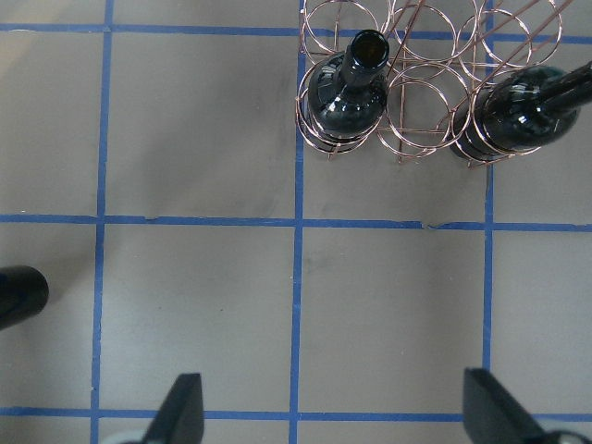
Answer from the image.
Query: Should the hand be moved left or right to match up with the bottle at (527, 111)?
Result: right
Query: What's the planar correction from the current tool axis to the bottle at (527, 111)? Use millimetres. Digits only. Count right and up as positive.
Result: [180, 133]
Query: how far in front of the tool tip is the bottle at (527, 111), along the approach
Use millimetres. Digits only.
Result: 210
